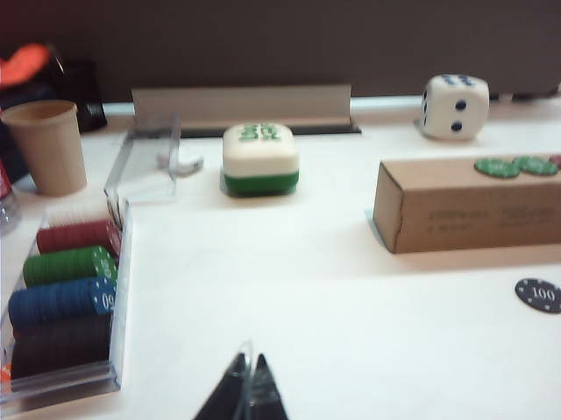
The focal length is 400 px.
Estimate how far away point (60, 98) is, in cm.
59.4
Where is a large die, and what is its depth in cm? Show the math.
Location: (454, 98)
Edges: (452, 139), (458, 75)
Apparent size = √((458 − 452)² + (139 − 75)²) = 64 px
Real size ≈ 10.0 cm
Depth = focal length × real size ÷ apparent size = 400 × 10.0 ÷ 64 = 62.5 cm
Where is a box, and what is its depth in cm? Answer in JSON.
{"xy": [439, 205], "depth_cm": 34.6}
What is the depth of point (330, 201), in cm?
44.8
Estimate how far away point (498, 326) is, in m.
0.291
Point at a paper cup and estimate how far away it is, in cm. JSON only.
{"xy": [44, 126], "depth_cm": 40.9}
